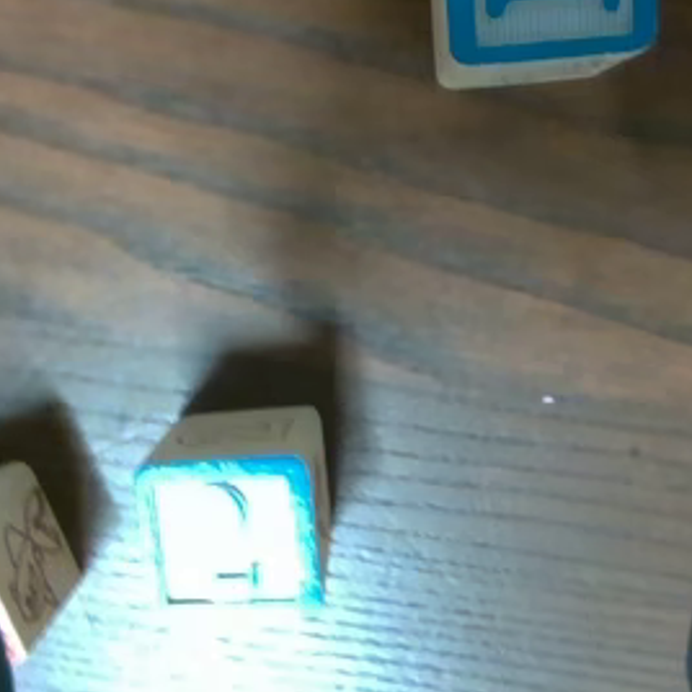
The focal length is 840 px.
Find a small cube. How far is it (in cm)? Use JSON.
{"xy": [228, 478], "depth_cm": 13.8}
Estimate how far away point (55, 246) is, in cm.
16.2
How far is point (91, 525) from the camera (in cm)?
17.4
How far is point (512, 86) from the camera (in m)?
0.150
